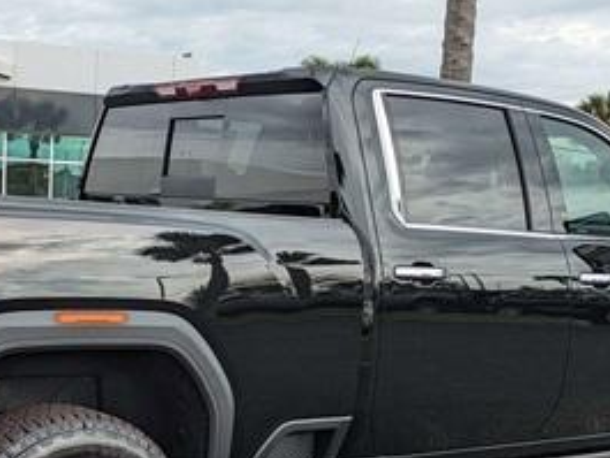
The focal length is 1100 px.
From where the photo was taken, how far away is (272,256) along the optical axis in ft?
11.5

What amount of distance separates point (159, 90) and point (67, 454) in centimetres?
209

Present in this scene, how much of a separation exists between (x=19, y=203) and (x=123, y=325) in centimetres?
46

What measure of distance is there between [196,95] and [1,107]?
2978 cm

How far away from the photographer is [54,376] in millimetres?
3214

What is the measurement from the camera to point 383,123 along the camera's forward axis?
402 cm

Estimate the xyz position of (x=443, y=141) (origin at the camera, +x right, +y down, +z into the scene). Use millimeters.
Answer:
(504, -320, 4241)

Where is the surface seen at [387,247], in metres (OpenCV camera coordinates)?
(0.28, 0.07, 3.83)

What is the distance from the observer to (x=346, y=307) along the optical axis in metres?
3.67

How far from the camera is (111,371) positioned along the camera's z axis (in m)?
3.32

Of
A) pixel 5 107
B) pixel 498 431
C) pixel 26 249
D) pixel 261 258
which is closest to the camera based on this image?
pixel 26 249

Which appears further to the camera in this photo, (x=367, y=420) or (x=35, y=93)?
(x=35, y=93)

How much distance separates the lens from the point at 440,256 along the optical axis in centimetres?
398

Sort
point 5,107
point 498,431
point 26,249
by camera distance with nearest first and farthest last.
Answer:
point 26,249 < point 498,431 < point 5,107

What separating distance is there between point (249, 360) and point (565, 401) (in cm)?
161

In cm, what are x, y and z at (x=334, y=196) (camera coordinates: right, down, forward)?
(10, -11, 385)

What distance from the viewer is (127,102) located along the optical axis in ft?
15.9

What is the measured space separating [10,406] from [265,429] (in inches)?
33.5

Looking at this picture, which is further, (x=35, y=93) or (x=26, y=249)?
(x=35, y=93)

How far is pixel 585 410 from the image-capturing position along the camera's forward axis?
4.60 m

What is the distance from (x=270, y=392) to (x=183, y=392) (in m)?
0.30

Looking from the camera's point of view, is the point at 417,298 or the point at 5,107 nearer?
the point at 417,298

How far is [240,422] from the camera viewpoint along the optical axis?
11.4 feet
